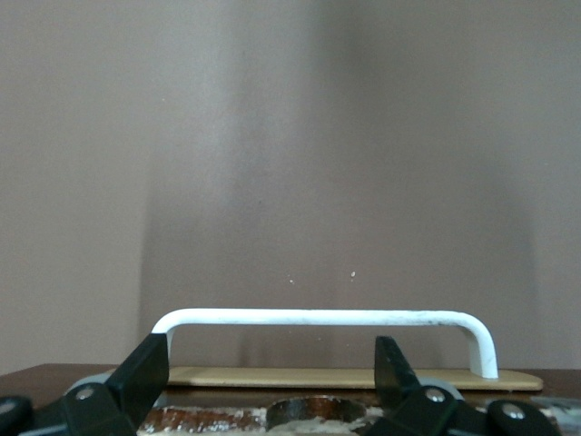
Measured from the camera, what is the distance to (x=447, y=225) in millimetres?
319

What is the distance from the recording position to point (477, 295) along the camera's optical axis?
1.019ft

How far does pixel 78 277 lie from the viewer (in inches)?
12.51

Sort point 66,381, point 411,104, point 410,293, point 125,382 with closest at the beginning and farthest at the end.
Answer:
point 125,382, point 66,381, point 410,293, point 411,104

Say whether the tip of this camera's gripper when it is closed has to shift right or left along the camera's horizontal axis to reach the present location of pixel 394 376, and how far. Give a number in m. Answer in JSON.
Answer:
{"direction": "right", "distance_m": 0.045}

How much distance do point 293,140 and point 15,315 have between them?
298mm

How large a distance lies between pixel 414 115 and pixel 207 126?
0.196 m

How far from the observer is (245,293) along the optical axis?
1.031 feet

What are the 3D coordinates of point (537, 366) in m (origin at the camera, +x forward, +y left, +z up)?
(0.302, -0.212, -0.125)

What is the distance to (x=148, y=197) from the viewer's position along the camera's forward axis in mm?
326

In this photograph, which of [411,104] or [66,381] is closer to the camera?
[66,381]

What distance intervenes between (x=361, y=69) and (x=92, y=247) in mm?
304

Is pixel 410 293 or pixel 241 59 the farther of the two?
pixel 241 59

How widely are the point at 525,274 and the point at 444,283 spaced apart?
7.3 centimetres

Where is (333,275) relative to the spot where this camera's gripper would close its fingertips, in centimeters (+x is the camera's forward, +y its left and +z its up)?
(15.1, -4.6, 1.4)

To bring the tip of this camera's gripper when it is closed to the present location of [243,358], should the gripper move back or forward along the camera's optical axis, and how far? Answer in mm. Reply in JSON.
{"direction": "forward", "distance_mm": 143}

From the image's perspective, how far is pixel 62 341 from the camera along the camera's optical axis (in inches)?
12.25

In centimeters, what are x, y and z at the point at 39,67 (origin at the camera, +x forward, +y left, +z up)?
(34.3, 25.0, 15.2)

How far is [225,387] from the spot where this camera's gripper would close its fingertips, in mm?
33

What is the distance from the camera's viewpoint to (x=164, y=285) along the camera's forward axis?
31.6cm

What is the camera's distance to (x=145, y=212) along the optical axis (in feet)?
1.065

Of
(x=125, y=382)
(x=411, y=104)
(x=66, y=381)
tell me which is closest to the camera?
(x=125, y=382)

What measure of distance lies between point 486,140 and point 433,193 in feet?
0.238

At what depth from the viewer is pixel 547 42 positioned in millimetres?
338

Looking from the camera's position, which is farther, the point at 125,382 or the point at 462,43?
the point at 462,43

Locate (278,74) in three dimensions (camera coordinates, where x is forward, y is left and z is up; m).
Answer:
(0.339, 0.015, 0.142)

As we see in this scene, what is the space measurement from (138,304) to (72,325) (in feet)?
0.203
